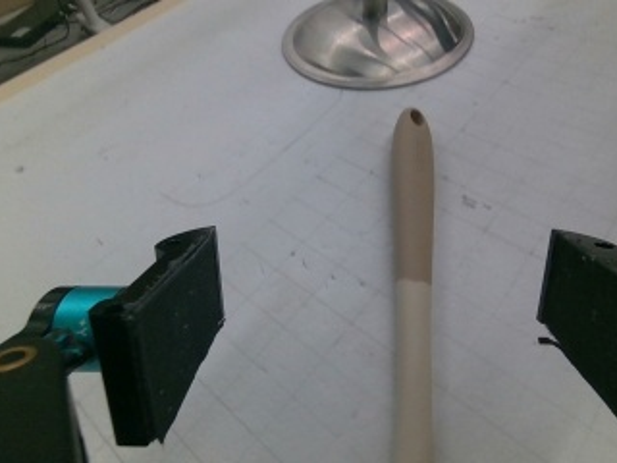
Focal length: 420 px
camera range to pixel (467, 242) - 200 mm.
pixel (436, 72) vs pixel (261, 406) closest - Pixel (261, 406).
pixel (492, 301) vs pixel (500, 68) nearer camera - Pixel (492, 301).
